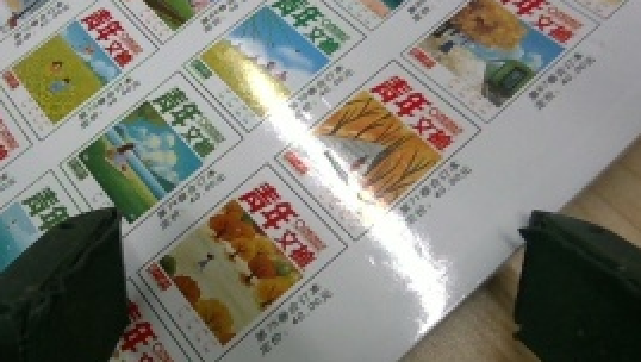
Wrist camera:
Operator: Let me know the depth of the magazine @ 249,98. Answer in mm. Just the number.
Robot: 112
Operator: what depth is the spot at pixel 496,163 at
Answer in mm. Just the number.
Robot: 102
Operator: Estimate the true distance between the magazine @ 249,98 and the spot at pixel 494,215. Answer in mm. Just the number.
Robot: 55
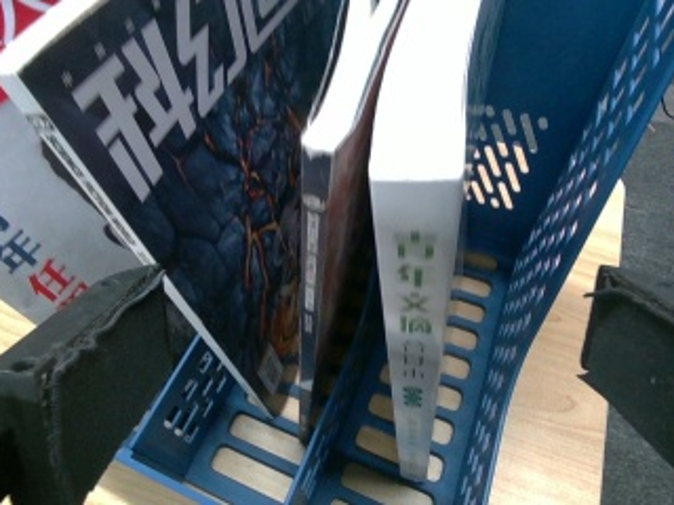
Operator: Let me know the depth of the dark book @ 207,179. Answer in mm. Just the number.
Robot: 182
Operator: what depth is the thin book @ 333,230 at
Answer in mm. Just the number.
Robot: 111
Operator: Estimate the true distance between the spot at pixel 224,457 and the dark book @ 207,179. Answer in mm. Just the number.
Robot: 205
